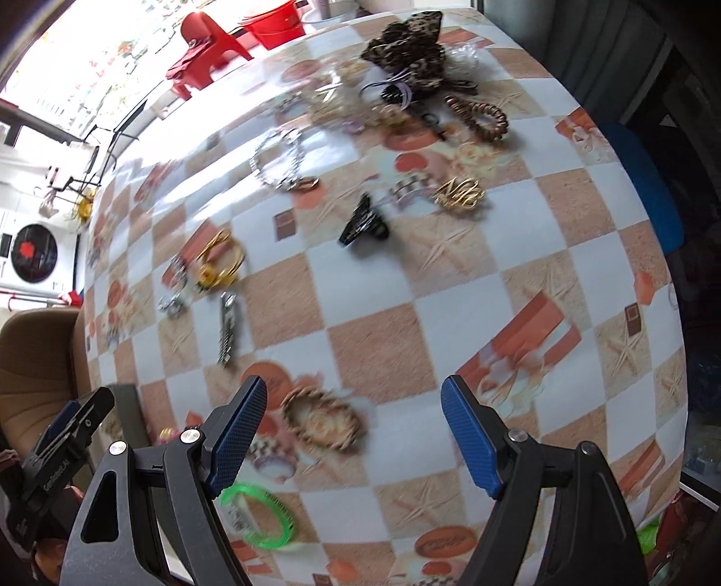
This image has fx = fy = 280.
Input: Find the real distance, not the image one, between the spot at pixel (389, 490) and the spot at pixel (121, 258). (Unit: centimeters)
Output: Approximately 43.7 centimeters
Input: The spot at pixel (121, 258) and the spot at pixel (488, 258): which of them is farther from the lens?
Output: The spot at pixel (121, 258)
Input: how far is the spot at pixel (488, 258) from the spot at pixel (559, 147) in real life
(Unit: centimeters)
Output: Approximately 14.4 centimeters
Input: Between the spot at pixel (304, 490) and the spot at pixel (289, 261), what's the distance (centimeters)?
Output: Approximately 19.3 centimeters
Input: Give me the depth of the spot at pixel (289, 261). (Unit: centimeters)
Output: Approximately 21.8 centimeters
